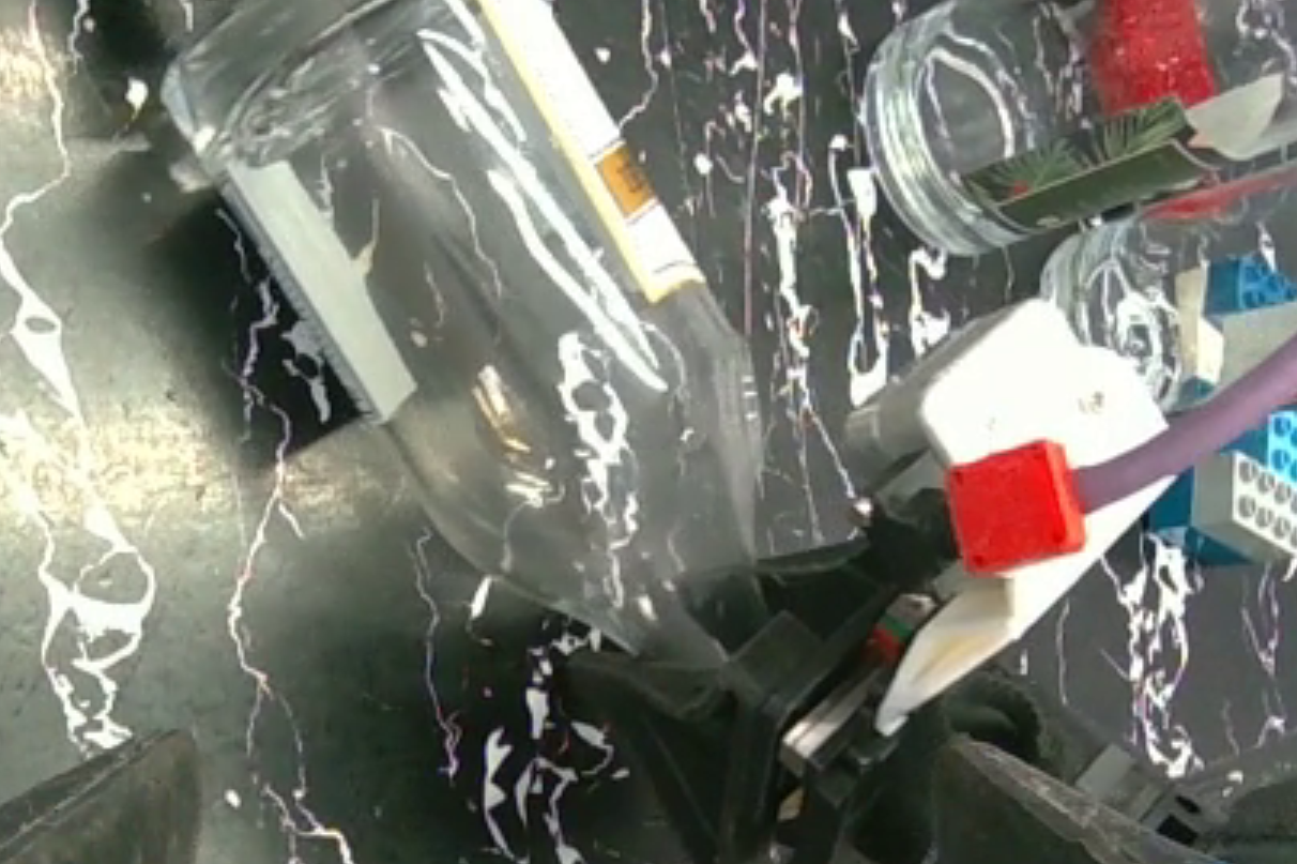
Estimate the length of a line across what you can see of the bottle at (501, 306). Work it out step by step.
Real size ≈ 8.1 cm
Opposite edges: (357, 393), (663, 209)
Size in the image = √((663 − 357)² + (393 − 209)²) = 357 px
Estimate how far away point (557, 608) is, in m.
0.350
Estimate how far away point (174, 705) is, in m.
0.305
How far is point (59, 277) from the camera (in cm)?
29.6
